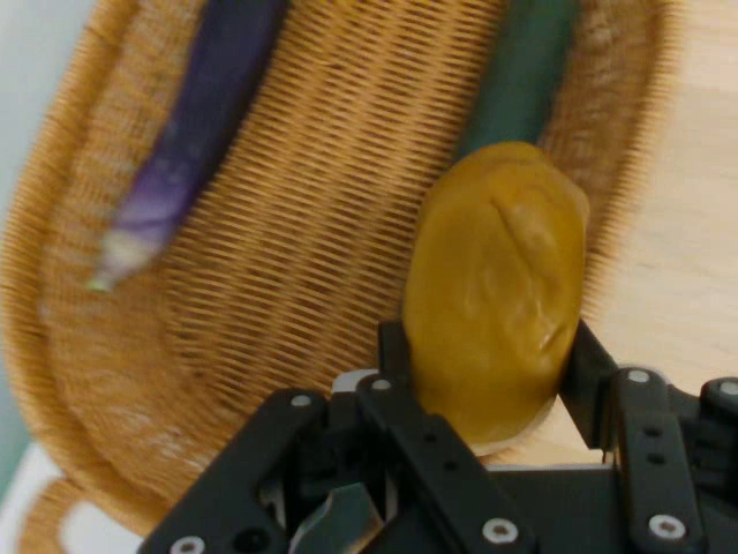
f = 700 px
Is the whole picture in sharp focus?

No, parts of it look soft and blurry, especially toward the basket's edges.

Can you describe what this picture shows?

A black gripper holds a yellow-brown, potato-like object over a woven basket that contains a purple eggplant-like item and a dark green elongated item.

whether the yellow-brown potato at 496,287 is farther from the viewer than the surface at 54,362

No

